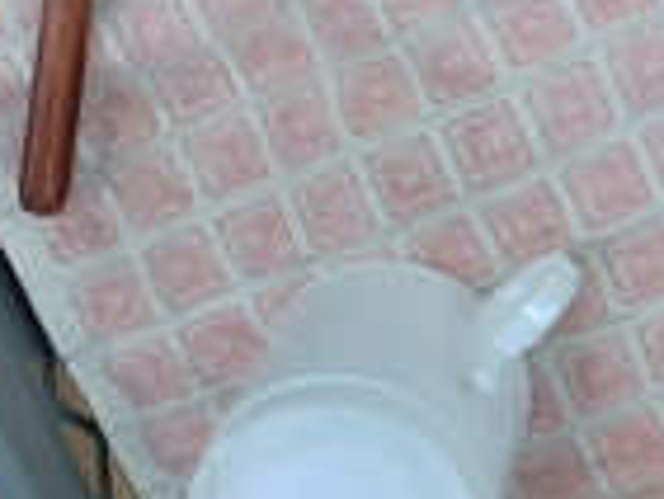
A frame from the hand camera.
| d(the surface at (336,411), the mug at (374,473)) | 16 mm |
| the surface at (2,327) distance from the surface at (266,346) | 69 mm |
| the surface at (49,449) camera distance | 383 mm |
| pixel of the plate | not in view |
